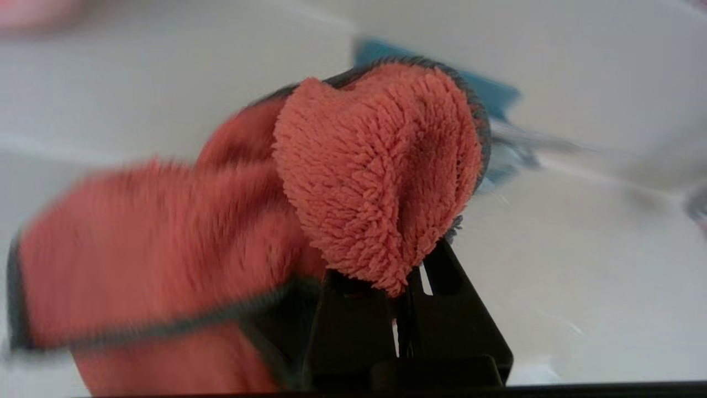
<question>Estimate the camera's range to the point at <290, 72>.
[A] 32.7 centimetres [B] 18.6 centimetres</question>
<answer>B</answer>
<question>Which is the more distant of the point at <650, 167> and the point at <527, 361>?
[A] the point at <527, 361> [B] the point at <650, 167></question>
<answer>B</answer>
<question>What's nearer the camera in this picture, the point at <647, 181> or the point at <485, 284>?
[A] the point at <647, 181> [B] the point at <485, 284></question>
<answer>B</answer>
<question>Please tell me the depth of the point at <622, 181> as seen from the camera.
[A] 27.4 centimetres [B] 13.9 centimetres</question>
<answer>A</answer>
